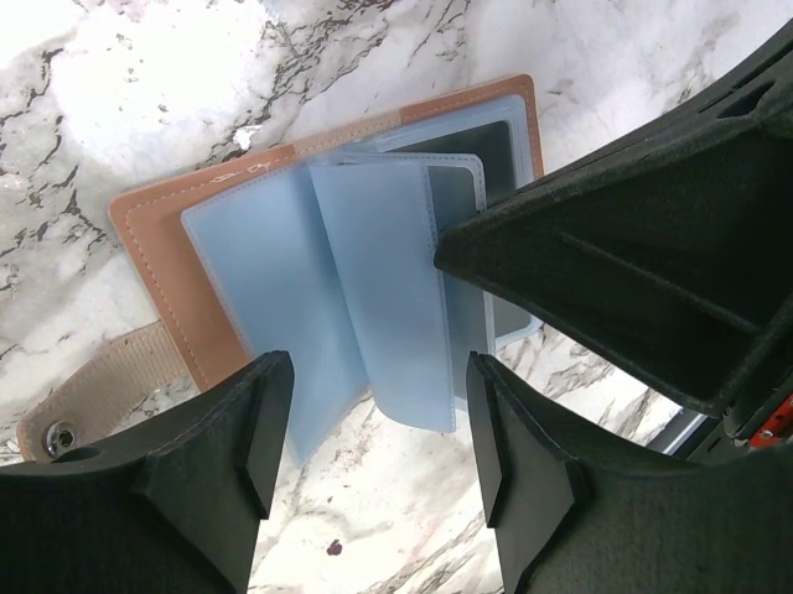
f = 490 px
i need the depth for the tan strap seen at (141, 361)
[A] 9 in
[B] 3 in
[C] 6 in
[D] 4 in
C
